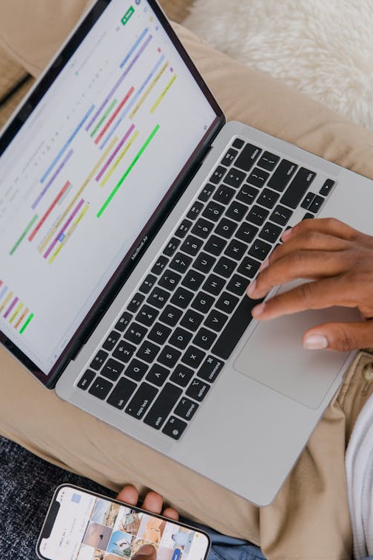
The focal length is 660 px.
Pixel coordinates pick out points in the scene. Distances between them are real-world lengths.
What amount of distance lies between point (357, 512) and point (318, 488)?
0.06 metres

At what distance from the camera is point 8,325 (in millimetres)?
662

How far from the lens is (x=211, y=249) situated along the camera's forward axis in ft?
2.66

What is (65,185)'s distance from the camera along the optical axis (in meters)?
0.68

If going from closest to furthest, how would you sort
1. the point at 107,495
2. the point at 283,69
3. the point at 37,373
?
the point at 37,373
the point at 107,495
the point at 283,69

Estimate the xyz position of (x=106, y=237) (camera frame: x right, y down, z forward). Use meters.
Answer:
(-0.09, -0.05, 0.75)

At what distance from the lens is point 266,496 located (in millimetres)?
697

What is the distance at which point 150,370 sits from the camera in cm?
75

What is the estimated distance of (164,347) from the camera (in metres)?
0.76

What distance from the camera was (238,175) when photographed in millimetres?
847

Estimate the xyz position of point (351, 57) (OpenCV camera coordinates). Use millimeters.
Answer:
(249, -332, 1032)

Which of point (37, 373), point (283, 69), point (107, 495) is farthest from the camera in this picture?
point (283, 69)

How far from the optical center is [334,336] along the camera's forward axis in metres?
0.71

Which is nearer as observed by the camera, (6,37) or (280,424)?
(280,424)

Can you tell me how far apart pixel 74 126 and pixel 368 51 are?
0.57 m

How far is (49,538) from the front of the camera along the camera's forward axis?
31.6 inches

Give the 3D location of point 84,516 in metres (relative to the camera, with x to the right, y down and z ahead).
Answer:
(-0.13, 0.30, 0.82)

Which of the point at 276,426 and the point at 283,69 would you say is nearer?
the point at 276,426

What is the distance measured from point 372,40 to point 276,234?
408 mm

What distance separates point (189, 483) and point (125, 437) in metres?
0.09

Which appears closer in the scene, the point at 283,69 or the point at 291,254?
the point at 291,254

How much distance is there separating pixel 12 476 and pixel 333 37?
0.79 meters

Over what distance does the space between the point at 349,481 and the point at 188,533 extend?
22 centimetres
